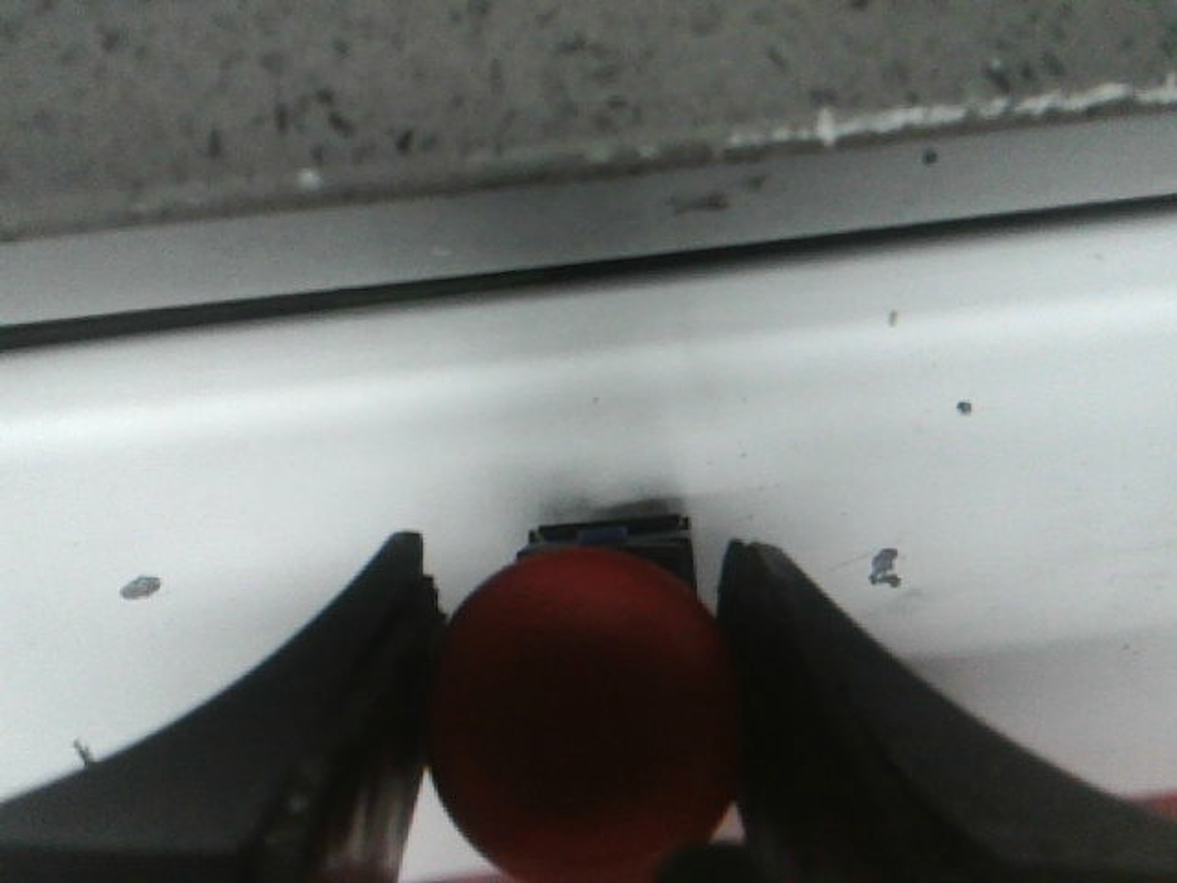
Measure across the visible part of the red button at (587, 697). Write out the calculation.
Actual size: about 3.5 cm
Opposite edges: (431, 697), (734, 697)
Size in pixels = 734 - 431 = 303 px
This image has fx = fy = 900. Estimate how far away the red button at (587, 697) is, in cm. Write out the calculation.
Distance = focal length * actual size / size in pixels = 900 * 3.5 / 303 = 10.4 cm
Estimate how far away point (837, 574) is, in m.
0.18
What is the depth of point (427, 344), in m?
0.18
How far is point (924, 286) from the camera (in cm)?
18.5
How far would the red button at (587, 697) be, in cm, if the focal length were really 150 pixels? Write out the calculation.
Distance = focal length * actual size / size in pixels = 150 * 3.5 / 303 = 1.7 cm
